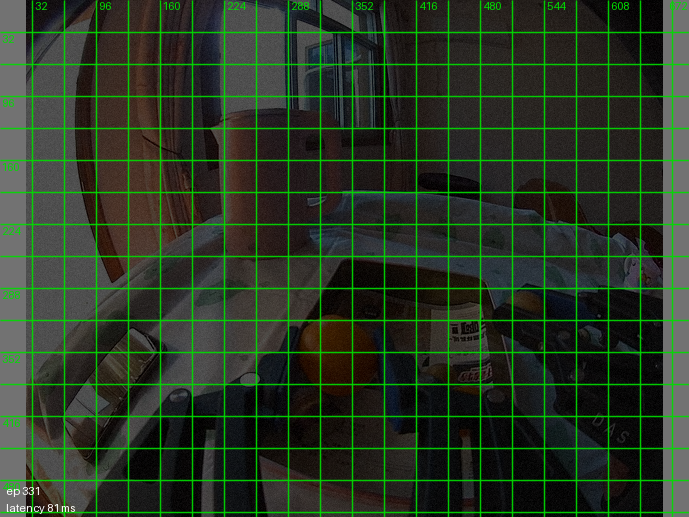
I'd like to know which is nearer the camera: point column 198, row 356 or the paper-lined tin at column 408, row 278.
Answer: Point column 198, row 356.
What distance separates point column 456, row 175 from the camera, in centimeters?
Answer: Approx. 215.7 cm.
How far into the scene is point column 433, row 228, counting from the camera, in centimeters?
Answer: Approx. 38.2 cm.
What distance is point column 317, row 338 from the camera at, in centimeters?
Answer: Approx. 10.2 cm.
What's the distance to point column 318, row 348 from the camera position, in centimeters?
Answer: Approx. 10.0 cm.
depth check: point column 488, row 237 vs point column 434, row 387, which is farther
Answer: Point column 488, row 237.
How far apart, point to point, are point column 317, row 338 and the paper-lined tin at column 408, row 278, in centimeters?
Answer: Approx. 15.8 cm.
